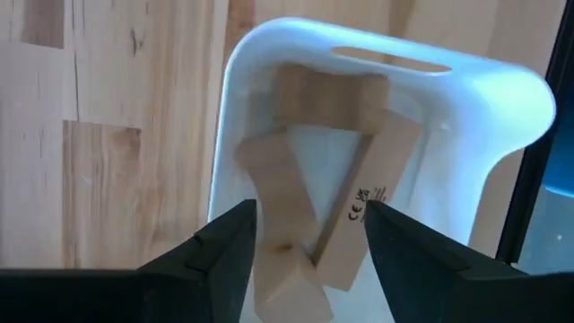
The plain wooden block at (342,246): nearer than 6 centimetres to the end effector's fingertips? Yes or no?
Answer:
No
